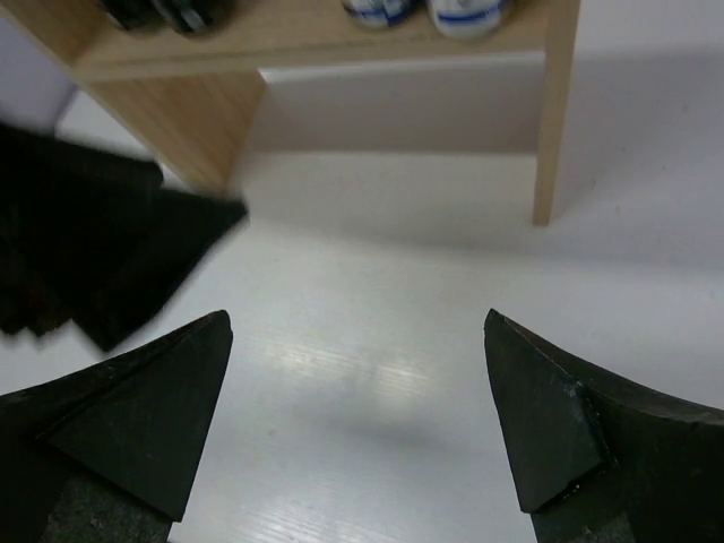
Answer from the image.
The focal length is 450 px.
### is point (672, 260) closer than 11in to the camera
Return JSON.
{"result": false}

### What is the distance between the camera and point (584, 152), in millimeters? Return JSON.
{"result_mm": 438}

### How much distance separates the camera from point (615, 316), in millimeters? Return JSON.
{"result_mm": 368}

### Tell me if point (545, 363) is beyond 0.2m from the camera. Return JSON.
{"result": false}

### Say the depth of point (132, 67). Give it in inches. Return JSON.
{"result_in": 13.5}

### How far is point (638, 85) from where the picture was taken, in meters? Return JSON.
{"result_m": 0.451}

